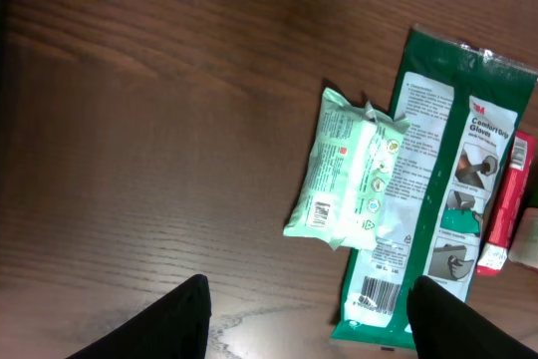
<question>Which lies at the greater depth: the package seen at [337, 212] or the red snack bag seen at [494, 255]? Tell me briefly.</question>
<answer>The red snack bag, I'd say.</answer>
<question>Would the barcode seen at [379, 292] make it through a 7.9 cm-wide passage? (yes/no)</question>
<answer>Yes</answer>
<question>What is the depth value of the barcode seen at [379, 292] (cm)? Tell me briefly.</question>
<answer>Roughly 30.4 cm.</answer>
